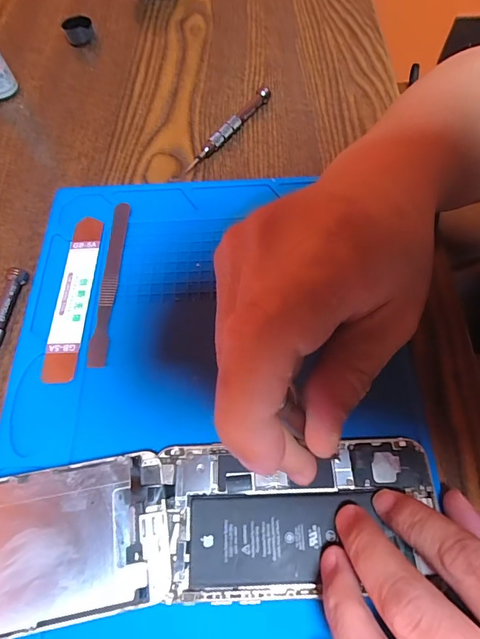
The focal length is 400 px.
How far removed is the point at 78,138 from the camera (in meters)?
0.323

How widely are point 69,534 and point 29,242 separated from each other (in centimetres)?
19.0

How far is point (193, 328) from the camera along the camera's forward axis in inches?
9.42

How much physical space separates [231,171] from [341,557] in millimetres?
254

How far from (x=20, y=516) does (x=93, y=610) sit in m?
0.053

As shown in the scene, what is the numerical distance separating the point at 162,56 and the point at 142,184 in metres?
0.160

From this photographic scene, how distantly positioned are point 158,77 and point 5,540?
14.18 inches

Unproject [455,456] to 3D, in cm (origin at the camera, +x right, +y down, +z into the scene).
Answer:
(11.1, 7.1, 20.2)

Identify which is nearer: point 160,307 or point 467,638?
point 467,638

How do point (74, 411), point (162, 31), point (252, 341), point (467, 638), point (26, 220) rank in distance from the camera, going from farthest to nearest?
point (162, 31) → point (26, 220) → point (74, 411) → point (467, 638) → point (252, 341)

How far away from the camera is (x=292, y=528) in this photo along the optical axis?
187 mm

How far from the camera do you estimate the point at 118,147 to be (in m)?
0.316

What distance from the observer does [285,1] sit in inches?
15.65

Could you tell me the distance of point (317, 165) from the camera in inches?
11.76

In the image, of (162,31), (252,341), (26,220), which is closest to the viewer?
(252,341)

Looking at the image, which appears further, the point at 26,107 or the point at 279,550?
the point at 26,107

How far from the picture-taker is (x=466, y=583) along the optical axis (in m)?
0.140

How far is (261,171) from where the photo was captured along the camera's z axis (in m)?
0.297

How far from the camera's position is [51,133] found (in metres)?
0.327

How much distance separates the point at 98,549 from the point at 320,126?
32.0 cm

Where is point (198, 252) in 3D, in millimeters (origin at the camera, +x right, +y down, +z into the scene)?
(-28, -45, 266)

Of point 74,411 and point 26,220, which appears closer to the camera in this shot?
point 74,411

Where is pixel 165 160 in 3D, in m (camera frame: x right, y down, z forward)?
(-0.058, -0.124, 0.306)
